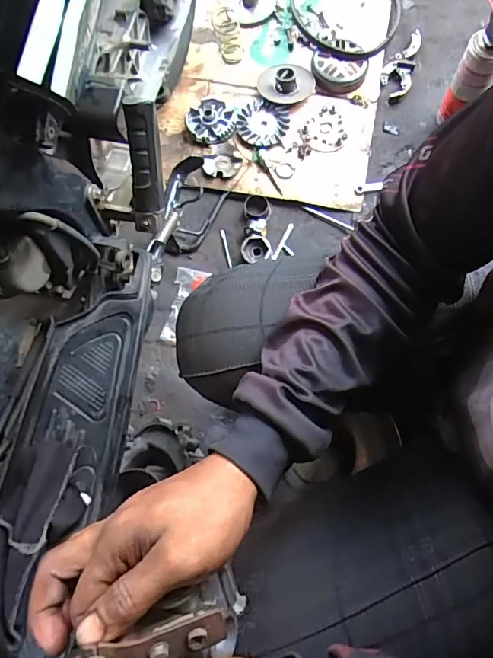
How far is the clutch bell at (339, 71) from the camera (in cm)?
95.4
